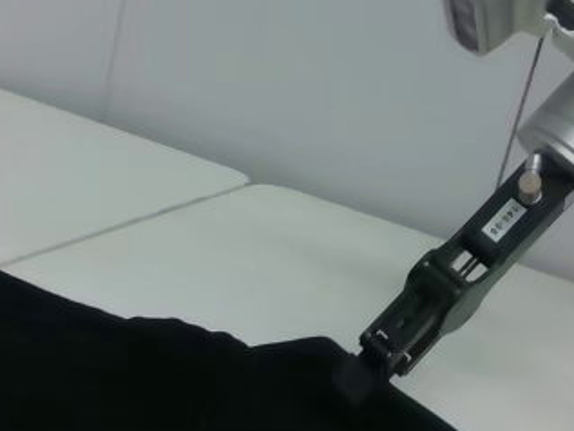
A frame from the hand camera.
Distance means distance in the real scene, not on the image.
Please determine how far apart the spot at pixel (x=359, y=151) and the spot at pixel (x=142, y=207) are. About 8.3 inches.
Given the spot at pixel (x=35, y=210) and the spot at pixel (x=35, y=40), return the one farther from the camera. The spot at pixel (x=35, y=40).
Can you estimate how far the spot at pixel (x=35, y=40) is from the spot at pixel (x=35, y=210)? About 12.7 inches.
